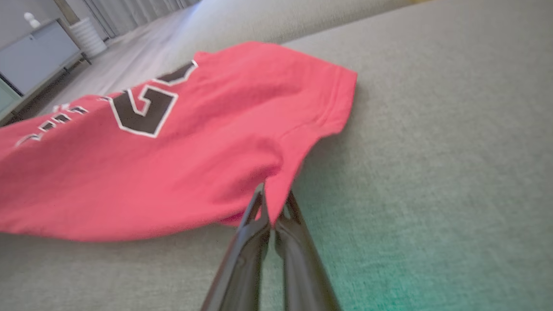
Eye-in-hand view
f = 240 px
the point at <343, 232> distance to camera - 0.12 meters
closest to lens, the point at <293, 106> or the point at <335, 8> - the point at <293, 106>
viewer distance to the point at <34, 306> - 0.13 meters
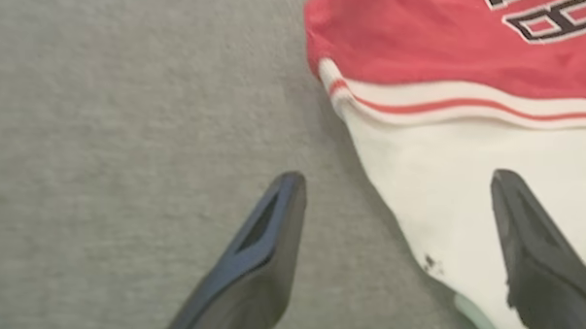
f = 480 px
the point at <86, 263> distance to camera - 0.12 meters
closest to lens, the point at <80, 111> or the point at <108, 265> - the point at <108, 265>
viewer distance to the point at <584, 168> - 0.15 meters
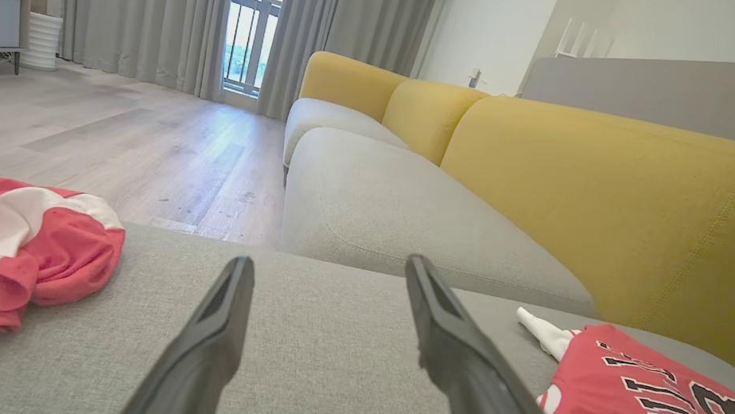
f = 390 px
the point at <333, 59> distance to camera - 2.74 meters
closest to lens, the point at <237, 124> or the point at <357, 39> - the point at <237, 124>
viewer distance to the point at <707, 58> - 1.39 meters
